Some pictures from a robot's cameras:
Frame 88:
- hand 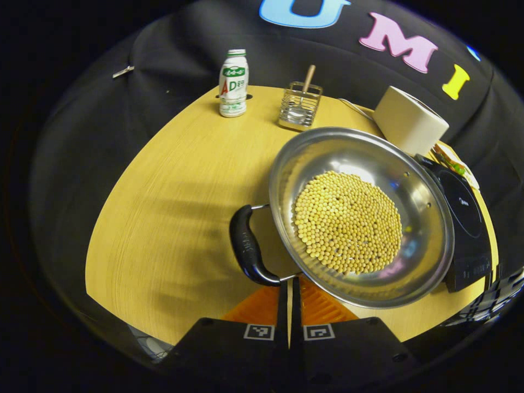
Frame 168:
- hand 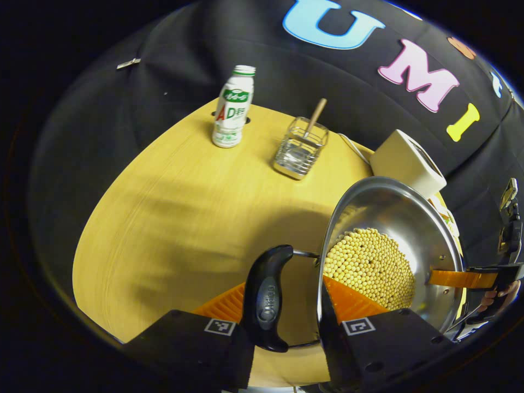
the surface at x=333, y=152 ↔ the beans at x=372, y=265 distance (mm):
396
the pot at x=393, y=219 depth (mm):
225
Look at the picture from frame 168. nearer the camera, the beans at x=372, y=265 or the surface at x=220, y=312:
surface at x=220, y=312
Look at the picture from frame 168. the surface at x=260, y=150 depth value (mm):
383
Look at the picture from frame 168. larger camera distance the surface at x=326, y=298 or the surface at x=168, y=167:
surface at x=168, y=167
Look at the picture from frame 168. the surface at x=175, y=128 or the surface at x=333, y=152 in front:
surface at x=175, y=128
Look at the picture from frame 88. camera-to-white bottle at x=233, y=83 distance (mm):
297
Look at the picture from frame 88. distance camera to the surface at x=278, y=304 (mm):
93
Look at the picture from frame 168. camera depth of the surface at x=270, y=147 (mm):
403
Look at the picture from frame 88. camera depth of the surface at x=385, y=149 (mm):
237
